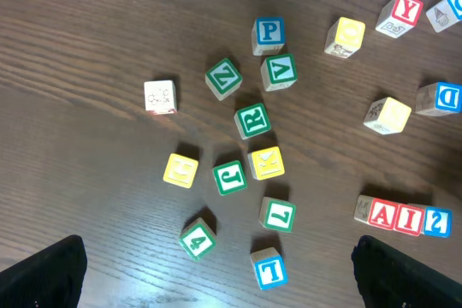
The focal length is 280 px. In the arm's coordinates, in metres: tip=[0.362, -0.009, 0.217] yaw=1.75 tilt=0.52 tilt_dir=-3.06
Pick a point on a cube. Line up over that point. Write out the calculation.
Cube: at (224, 77)
Spot straight below the gripper: (204, 195)
Gap right in the picture ~ 0.019 m
Gap up in the picture ~ 0.127 m
Picture right, in the arm's axes = (cos(yaw), sin(yaw)) = (cos(1.75), sin(1.75)) = (-0.178, 0.984)
Picture up, in the arm's axes = (-sin(yaw), cos(yaw)) = (-0.984, -0.178)
Move = gap right * picture right + gap up * picture up = 0.019 * (-0.178, 0.984) + 0.127 * (-0.984, -0.178) = (-0.128, -0.004) m
Target = tip + move = (0.362, -0.009) + (-0.128, -0.004) = (0.234, -0.013) m
Length of the move = sqrt((-0.128)**2 + (-0.004)**2) = 0.128 m
Lined up to begin with (within 0.02 m)? 0.128 >= 0.02, so no
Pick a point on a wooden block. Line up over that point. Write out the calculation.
Wooden block: at (268, 31)
Spot straight below the gripper: (204, 195)
Gap right in the picture ~ 0.065 m
Gap up in the picture ~ 0.177 m
Picture right, in the arm's axes = (cos(yaw), sin(yaw)) = (cos(1.75), sin(1.75)) = (-0.178, 0.984)
Picture up, in the arm's axes = (-sin(yaw), cos(yaw)) = (-0.984, -0.178)
Move = gap right * picture right + gap up * picture up = 0.065 * (-0.178, 0.984) + 0.177 * (-0.984, -0.178) = (-0.186, 0.032) m
Target = tip + move = (0.362, -0.009) + (-0.186, 0.032) = (0.176, 0.023) m
Length of the move = sqrt((-0.186)**2 + 0.032**2) = 0.189 m
Lined up to begin with (within 0.02 m)? 0.189 >= 0.02, so no
